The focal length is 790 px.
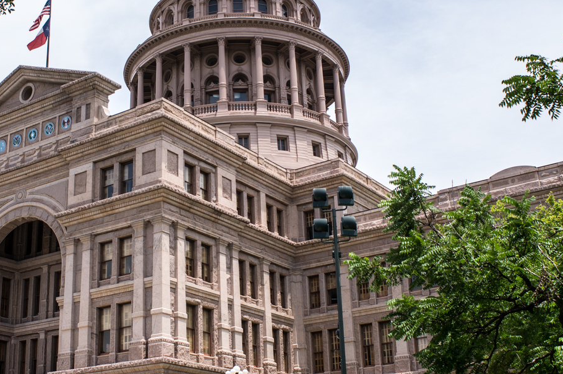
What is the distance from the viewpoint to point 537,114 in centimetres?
1091

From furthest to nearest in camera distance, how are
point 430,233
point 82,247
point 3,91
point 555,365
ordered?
point 3,91, point 82,247, point 430,233, point 555,365

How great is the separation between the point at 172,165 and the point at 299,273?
1304cm

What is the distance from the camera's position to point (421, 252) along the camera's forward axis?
64.6ft

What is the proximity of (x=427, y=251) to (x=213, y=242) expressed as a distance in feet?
89.4

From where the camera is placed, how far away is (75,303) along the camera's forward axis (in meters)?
41.3

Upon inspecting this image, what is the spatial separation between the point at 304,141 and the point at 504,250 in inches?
1889

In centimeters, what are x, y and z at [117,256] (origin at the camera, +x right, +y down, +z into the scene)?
(-850, 363, 4070)

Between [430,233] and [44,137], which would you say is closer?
[430,233]

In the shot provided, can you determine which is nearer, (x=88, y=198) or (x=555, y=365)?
(x=555, y=365)

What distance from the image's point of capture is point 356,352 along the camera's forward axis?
47253 mm

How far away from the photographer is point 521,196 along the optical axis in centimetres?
4364

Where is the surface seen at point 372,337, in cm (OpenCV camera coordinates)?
(532, 886, 4705)

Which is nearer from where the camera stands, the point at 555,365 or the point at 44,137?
the point at 555,365

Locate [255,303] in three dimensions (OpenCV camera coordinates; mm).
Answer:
(-1496, 6715, 45579)

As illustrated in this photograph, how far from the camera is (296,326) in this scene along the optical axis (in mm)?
48827

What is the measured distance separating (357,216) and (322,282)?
462cm

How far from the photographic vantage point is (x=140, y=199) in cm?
4017

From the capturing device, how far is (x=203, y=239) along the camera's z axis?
139 ft

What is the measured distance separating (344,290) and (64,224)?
689 inches

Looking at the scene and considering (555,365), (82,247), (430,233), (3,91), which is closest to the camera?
(555,365)

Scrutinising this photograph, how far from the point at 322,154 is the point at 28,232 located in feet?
77.1

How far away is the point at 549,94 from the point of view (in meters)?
10.7
